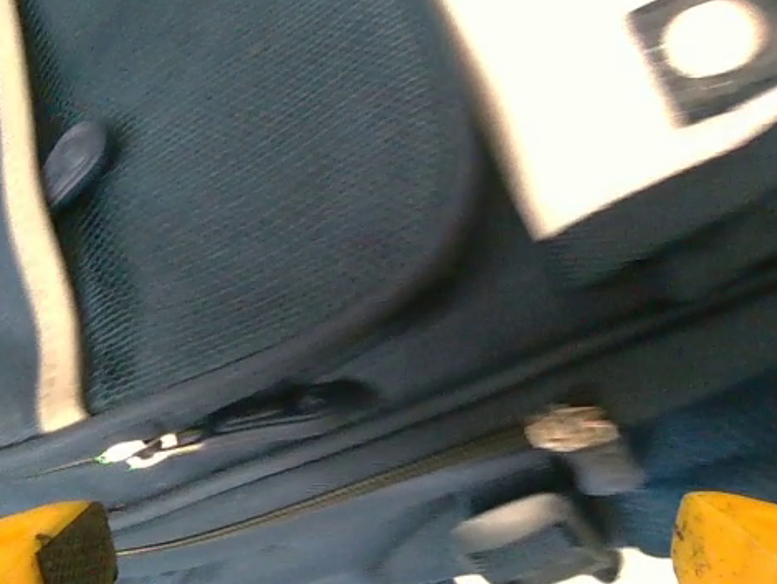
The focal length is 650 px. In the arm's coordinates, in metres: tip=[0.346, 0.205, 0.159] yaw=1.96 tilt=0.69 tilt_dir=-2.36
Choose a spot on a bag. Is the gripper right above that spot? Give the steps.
Bag: pixel (265, 134)
Going straight down, the gripper lands at: (462, 483)
Error right in the image ≈ -0.037 m
Error up in the image ≈ 0.079 m
Image right, in the arm's axes = (cos(yaw), sin(yaw)) = (cos(1.96), sin(1.96)) = (-0.379, 0.925)
Image up, in the arm's axes = (-sin(yaw), cos(yaw)) = (-0.925, -0.379)
Move = error right · image right + error up · image up = -0.037 · (-0.379, 0.925) + 0.079 · (-0.925, -0.379) = (-0.059, -0.064) m
Goal = tip + move = (0.346, 0.205) + (-0.059, -0.064) = (0.287, 0.141) m
Length of the move = √((-0.059)² + (-0.064)²) = 0.087 m
Lined up (within 0.02 m)? 0.087 ≥ 0.02, so no
